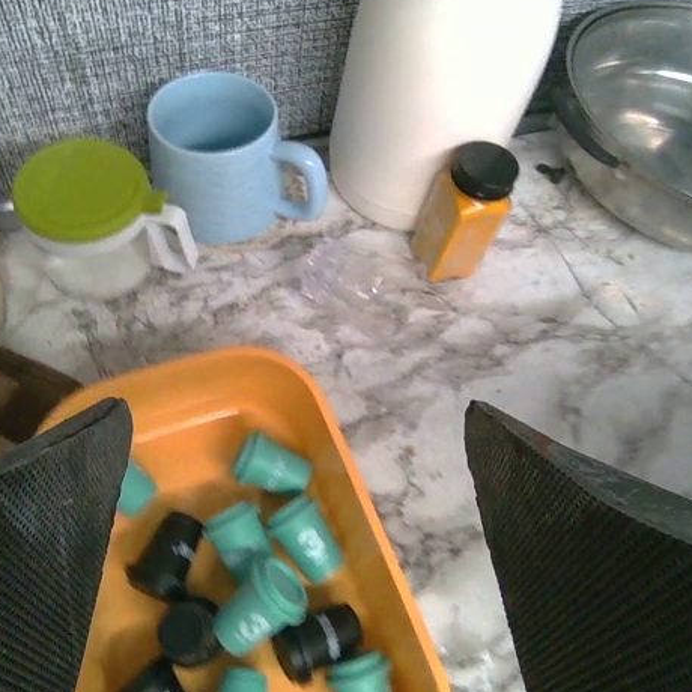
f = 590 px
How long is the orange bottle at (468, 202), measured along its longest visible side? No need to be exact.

11 centimetres

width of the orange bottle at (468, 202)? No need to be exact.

5 centimetres

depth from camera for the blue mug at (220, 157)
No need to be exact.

39 centimetres

